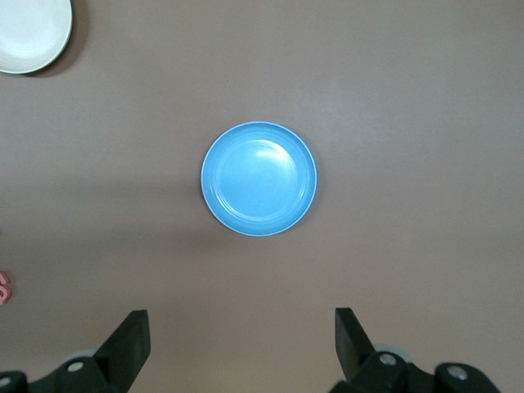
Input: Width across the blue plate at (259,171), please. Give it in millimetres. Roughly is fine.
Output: ~197 mm
